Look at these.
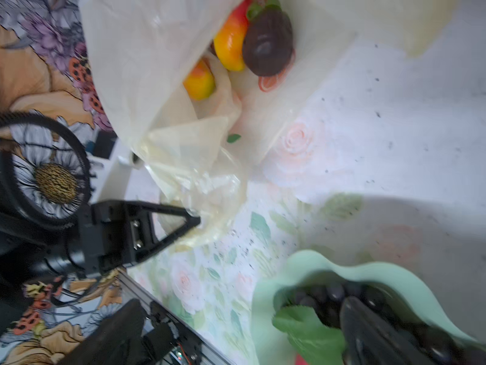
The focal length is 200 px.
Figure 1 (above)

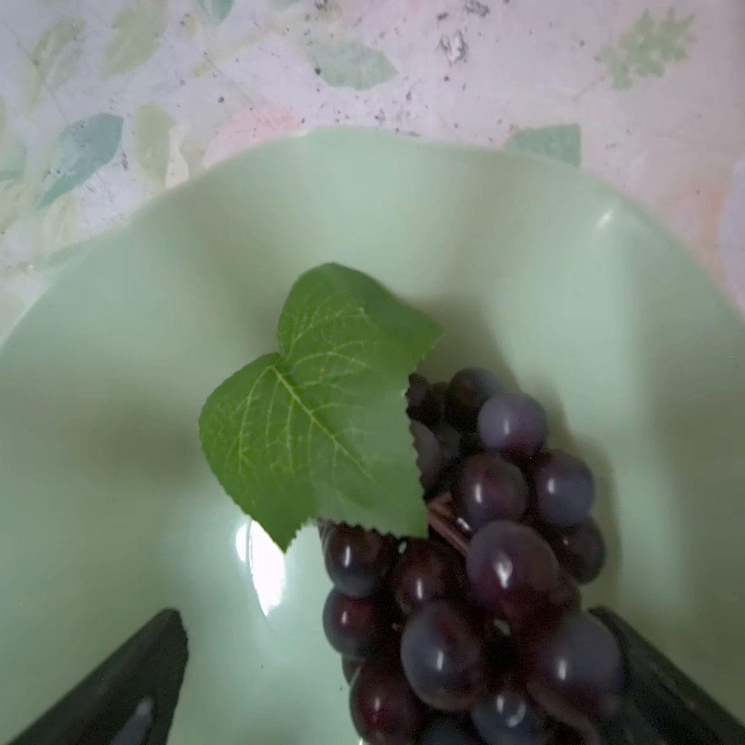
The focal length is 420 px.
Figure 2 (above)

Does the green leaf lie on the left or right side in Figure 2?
right
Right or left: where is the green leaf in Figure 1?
right
